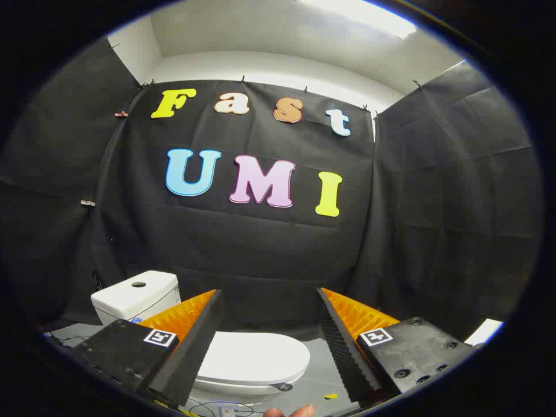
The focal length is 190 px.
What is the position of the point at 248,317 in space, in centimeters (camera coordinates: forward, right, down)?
(91.4, -16.5, 71.8)

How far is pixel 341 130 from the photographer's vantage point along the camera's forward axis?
1.221 m

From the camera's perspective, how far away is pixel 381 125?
121.9 cm

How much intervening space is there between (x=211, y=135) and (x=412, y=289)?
4.782 ft

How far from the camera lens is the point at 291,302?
0.975m

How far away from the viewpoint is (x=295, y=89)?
1.219m

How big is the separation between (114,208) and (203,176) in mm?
598

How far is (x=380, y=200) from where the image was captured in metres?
1.082

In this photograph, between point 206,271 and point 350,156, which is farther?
point 350,156

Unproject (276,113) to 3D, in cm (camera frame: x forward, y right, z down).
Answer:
(114.0, -0.5, -74.3)

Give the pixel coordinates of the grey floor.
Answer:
(322,371)

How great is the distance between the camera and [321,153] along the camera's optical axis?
3.760 ft

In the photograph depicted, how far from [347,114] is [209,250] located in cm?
147.3

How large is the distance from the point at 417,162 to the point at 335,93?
3.267 ft

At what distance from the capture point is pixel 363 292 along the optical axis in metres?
0.959

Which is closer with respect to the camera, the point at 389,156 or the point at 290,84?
the point at 389,156

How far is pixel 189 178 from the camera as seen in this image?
0.920 meters

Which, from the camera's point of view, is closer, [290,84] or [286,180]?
[286,180]
